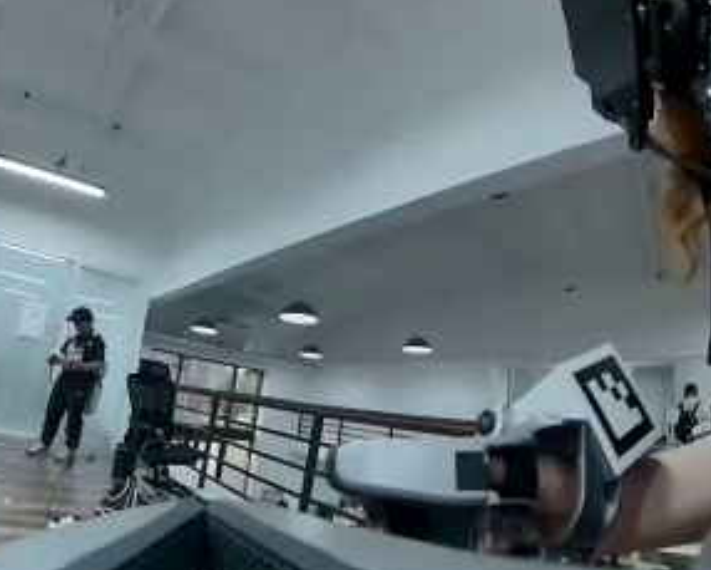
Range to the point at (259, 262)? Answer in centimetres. Roughly 346.5 cm.
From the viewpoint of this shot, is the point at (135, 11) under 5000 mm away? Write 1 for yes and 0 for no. 1
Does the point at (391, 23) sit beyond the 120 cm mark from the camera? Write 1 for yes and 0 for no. 1
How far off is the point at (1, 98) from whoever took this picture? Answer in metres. Roughly 2.765 m.
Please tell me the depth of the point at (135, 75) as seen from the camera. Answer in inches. Roughly 122.8 in.
